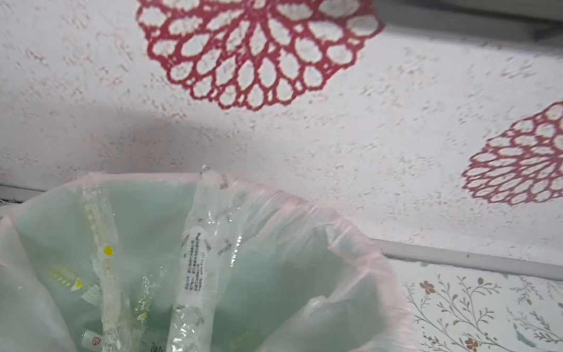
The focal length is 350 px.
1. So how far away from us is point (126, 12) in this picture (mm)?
292 millimeters
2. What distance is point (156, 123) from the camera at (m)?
0.377 meters
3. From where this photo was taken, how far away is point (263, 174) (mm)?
455 millimeters
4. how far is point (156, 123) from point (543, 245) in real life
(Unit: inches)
22.1 inches
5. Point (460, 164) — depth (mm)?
478 millimeters
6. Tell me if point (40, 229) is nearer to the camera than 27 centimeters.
yes
